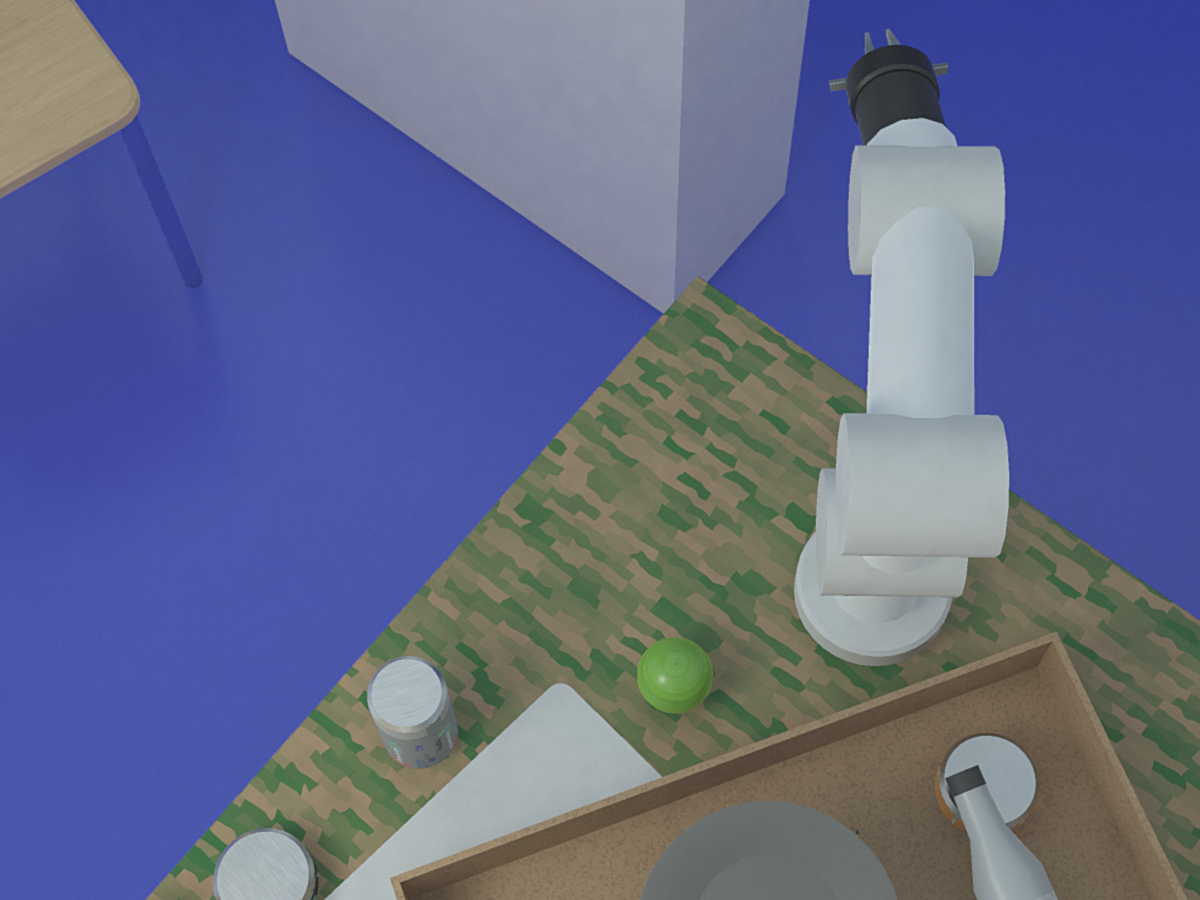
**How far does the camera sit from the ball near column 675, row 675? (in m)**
1.73 m

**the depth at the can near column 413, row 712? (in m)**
1.66 m

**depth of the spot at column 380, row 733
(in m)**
1.71 m

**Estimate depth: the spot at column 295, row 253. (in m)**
2.94 m

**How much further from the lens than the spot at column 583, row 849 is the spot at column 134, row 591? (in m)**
1.00 m

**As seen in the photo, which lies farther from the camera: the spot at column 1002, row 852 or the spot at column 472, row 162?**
the spot at column 472, row 162

